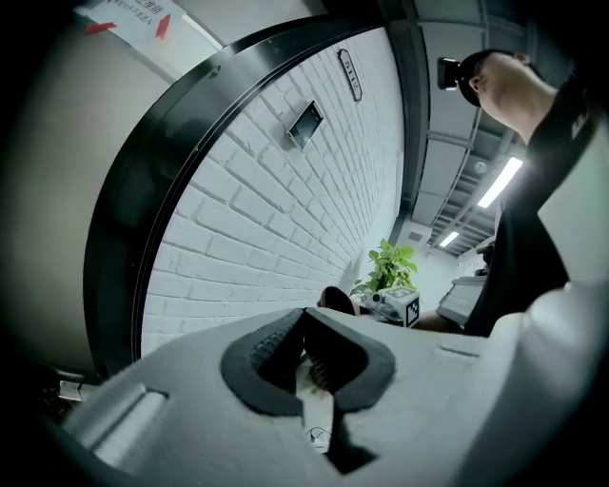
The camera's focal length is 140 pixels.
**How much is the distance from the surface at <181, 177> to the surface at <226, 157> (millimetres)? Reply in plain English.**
The straight-line distance between the surface at <181, 177> and the surface at <226, 157> is 108 mm.

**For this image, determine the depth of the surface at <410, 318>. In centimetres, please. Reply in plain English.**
Looking through the camera, the surface at <410, 318> is about 22.8 cm away.

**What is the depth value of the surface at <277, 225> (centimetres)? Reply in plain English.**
The distance between the lens and the surface at <277, 225> is 44.4 cm.

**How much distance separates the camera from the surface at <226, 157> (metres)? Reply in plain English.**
Relative to the camera, the surface at <226, 157> sits at a depth of 0.258 m.

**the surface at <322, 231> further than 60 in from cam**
nope

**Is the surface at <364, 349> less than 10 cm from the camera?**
yep

